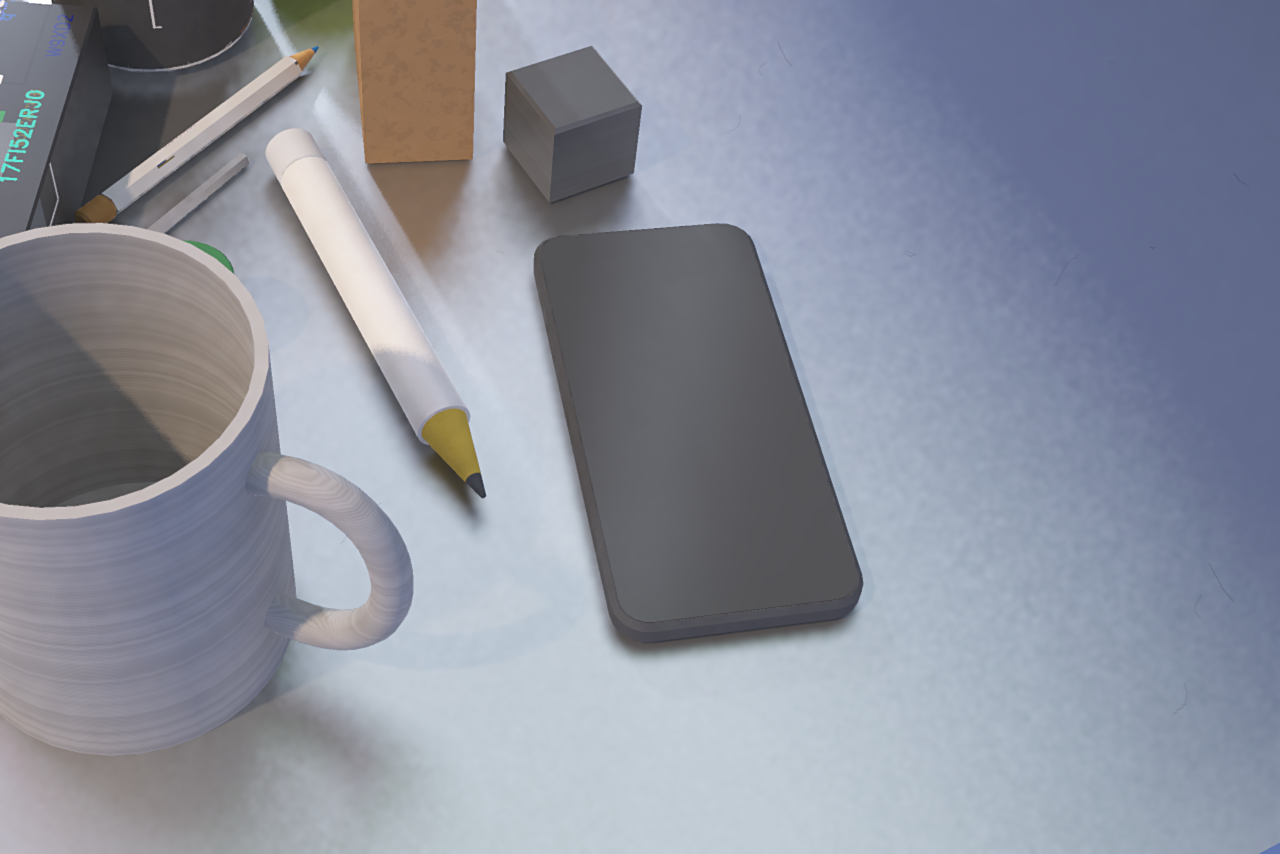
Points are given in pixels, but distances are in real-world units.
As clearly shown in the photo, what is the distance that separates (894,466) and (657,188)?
0.421 feet

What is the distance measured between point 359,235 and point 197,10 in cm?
10.5

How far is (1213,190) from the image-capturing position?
59.9cm

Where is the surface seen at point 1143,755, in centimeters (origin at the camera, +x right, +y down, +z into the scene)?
(13.1, 8.6, 46.1)

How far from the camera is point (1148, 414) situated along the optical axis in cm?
53.4

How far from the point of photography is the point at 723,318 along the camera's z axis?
53.1 centimetres

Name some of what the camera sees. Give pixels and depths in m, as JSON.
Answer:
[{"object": "block", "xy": [571, 123], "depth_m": 0.543}, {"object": "pencil", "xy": [193, 140], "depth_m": 0.558}]

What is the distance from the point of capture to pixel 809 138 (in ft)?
1.956

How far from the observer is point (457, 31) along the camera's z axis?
532 mm

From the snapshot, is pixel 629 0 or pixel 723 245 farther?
pixel 629 0

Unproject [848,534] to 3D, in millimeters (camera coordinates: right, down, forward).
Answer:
(58, 30, 487)

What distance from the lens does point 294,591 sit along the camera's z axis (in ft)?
1.505

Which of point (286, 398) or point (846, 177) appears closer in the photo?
point (286, 398)

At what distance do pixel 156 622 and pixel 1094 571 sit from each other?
0.257m

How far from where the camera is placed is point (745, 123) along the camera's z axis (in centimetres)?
59.8

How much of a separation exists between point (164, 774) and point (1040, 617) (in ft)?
0.770

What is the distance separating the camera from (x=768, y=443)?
19.80 inches

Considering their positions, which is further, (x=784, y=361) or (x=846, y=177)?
(x=846, y=177)
